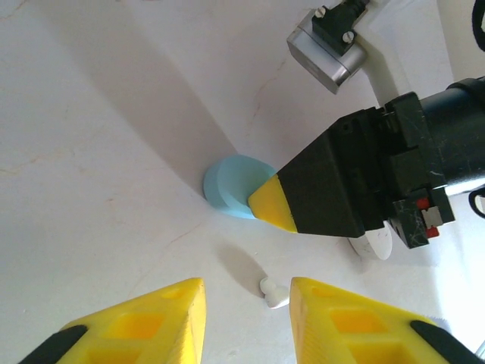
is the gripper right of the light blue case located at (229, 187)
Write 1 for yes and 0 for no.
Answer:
1
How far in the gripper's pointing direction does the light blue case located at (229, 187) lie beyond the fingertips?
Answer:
103 millimetres.
